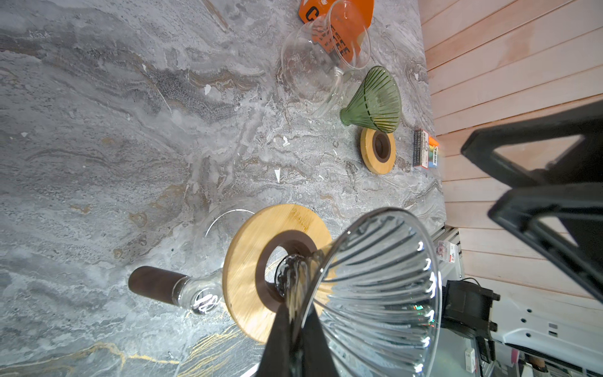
Q1. how far is it the surface at 485,291 to the surface at 55,326
Give it in centimeters. Reply in plain English.
A1. roughly 57.9 cm

Q2. How far apart are the surface at 284,156 and the surface at 133,242 in real space, point to point in centimeters? Reply in plain English.
A2. About 20.2 cm apart.

Q3. Let me know the depth of the surface at 259,228. Give it in centimeters. Reply in plain English.
A3. Depth: 15.6 cm.

